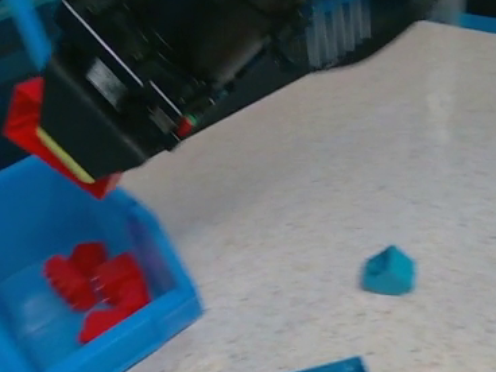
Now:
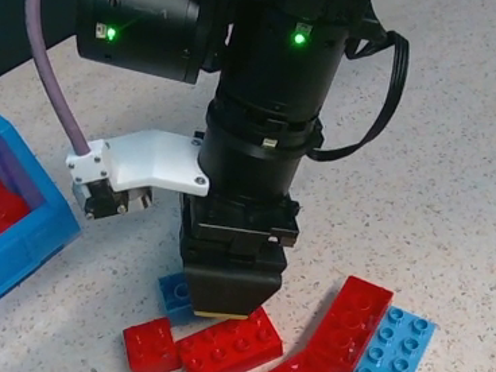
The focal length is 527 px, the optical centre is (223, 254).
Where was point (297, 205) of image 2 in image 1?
moved
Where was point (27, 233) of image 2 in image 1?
[159, 314]
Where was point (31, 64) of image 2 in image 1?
[165, 154]
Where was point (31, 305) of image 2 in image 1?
out of view
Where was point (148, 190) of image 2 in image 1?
moved
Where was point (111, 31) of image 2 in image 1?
moved
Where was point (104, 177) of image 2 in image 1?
moved
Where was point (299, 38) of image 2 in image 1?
moved
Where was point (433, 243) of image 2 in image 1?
out of view
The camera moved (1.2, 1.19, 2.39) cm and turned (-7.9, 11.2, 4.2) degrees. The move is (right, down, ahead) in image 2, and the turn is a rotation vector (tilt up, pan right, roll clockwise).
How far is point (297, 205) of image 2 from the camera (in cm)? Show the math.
Match in image 1: it moved, so can't triangulate
Depth by eye ≈ 30.7 cm
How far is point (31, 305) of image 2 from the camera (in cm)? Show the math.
Match in image 1: out of view, so can't triangulate
Depth by eye ≈ 40.4 cm
